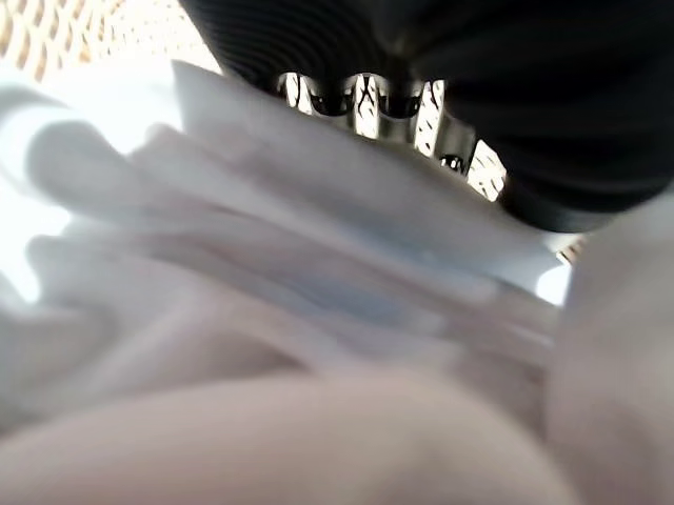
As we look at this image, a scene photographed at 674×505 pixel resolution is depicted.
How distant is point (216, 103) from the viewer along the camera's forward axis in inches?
3.47

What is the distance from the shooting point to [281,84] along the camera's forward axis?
85 millimetres

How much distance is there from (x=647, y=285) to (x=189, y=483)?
9.8 cm

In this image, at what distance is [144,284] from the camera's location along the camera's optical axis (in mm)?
85

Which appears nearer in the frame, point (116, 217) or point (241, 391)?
point (241, 391)

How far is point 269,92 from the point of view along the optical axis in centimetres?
8.6

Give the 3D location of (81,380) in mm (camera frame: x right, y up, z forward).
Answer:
(-60, -25, 75)

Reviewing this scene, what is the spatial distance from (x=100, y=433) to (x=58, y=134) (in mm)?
84

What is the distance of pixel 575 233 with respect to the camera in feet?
0.245

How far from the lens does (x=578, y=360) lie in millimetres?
71

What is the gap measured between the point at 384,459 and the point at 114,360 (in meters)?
0.065

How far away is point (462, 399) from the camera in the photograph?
0.071 m

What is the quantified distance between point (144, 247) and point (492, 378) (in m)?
0.094

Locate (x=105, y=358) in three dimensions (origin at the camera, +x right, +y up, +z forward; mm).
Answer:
(-56, -21, 77)

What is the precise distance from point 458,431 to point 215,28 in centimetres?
9.9

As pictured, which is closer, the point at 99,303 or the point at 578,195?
the point at 578,195

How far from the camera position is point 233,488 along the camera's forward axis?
0.061 meters

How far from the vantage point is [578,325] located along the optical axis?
0.072m

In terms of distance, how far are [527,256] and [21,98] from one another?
0.472 ft

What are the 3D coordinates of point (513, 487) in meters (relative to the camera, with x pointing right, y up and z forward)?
(0.033, -0.042, 0.063)

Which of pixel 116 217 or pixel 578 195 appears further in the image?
pixel 116 217
